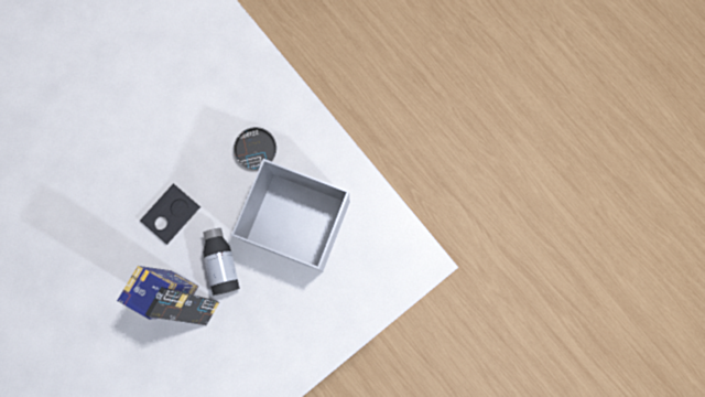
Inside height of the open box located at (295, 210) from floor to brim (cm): 9.9
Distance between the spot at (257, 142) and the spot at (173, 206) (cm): 17.2
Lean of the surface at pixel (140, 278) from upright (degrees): 90
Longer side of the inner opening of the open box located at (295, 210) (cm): 13.1
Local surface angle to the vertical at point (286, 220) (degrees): 90
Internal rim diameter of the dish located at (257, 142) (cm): 6.7
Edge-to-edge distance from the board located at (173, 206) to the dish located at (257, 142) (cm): 9.5
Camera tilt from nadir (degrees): 10
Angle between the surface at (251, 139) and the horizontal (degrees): 0
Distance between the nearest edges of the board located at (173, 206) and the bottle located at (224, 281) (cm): 3.9
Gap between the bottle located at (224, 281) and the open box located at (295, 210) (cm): 2.1
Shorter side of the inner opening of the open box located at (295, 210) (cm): 11.6
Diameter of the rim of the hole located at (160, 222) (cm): 2.1
